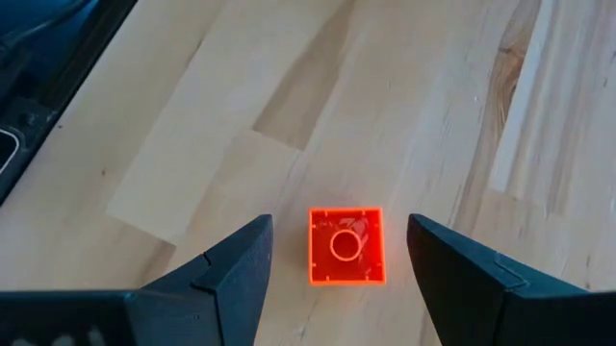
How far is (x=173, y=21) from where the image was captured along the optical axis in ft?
0.601

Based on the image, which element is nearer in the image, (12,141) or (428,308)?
(428,308)

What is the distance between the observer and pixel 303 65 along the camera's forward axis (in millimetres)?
175

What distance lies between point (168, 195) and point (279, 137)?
64 mm

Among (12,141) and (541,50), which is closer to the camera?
(12,141)

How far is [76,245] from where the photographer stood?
0.499 ft

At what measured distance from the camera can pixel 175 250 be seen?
0.495ft

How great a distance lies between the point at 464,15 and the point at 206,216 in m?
0.185

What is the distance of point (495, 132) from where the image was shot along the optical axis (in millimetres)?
164

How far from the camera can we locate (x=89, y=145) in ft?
0.540

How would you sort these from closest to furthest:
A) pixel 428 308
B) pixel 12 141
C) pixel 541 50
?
pixel 428 308 < pixel 12 141 < pixel 541 50

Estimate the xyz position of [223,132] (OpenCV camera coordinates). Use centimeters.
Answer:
(-4.9, -2.2, 16.6)

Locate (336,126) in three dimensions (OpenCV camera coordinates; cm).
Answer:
(1.1, -2.5, 16.6)

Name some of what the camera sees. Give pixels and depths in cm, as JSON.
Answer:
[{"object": "orange brick", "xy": [347, 244], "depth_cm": 13.2}]

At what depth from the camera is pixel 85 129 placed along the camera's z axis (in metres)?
0.167

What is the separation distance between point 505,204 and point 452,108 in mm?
56

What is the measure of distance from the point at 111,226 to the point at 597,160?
25.0 centimetres

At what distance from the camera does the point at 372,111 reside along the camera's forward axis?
168 mm
